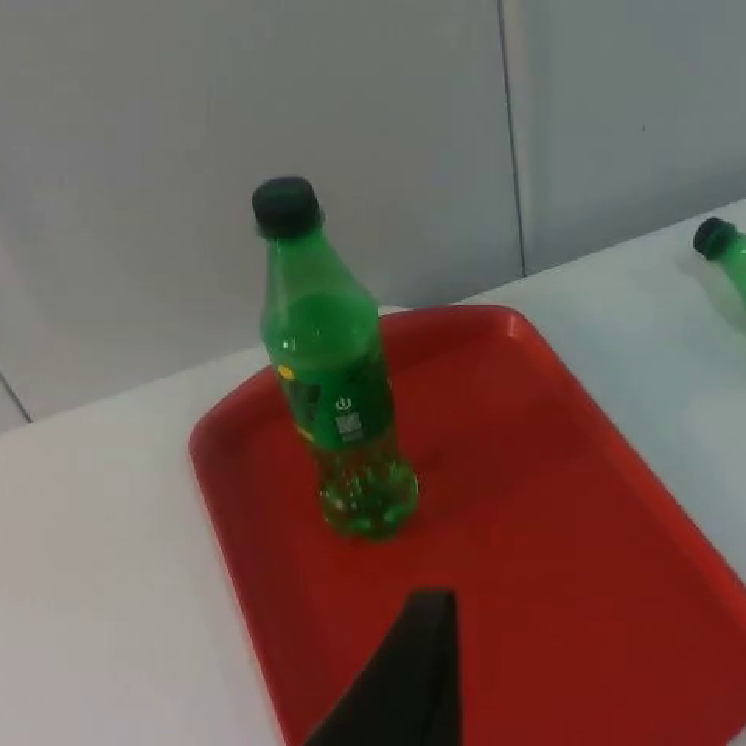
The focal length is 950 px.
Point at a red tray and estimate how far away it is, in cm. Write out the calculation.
Pixel: (610, 630)
Edges: (251, 632), (668, 492)
Span in pixels = sqrt((668 - 251)^2 + (632 - 492)^2) = 440 px
Physical span: about 25.7 cm
Distance = focal length * physical span / span in pixels = 950 * 25.7 / 440 = 55.5 cm
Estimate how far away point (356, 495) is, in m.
0.554
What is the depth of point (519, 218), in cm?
75.5
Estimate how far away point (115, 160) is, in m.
0.586
